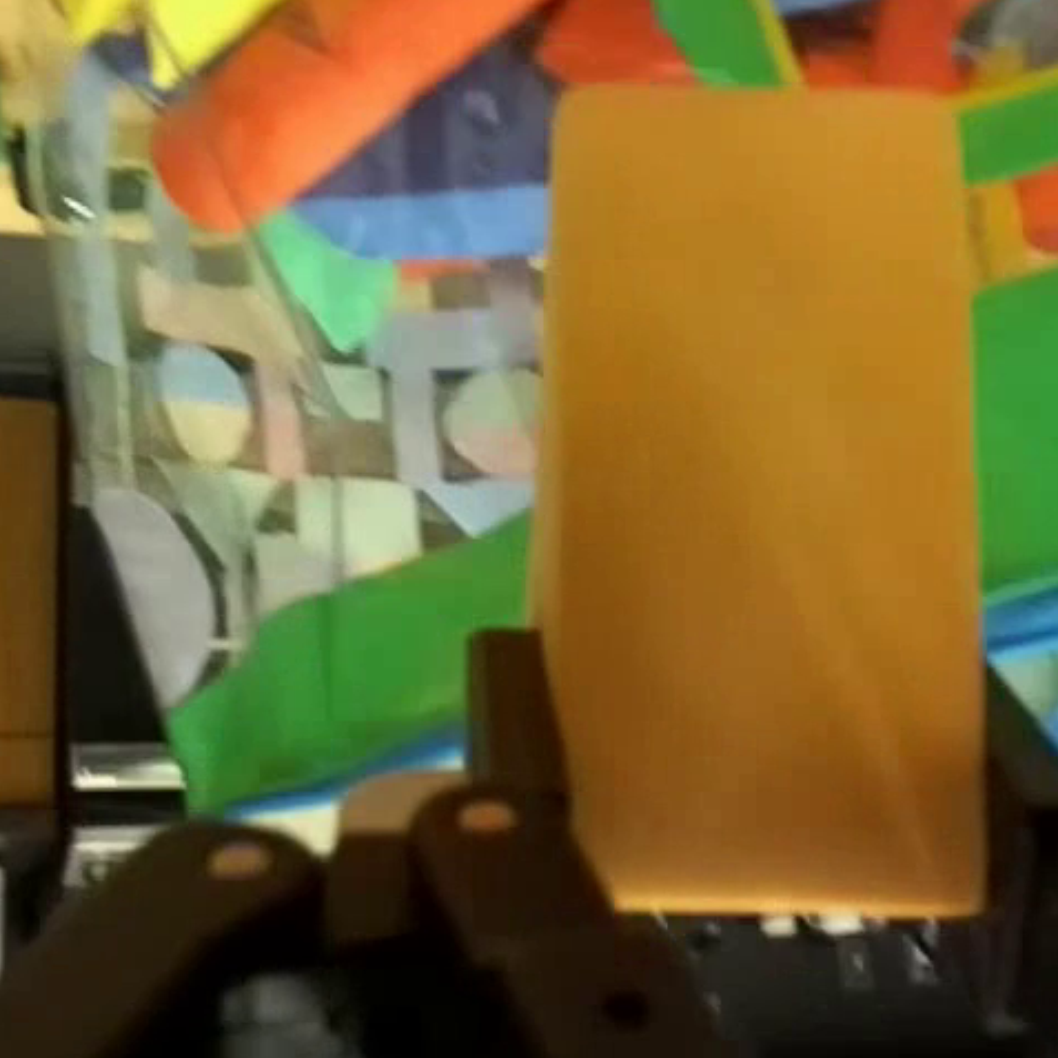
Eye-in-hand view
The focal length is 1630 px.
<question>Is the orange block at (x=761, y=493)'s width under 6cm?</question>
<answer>yes</answer>
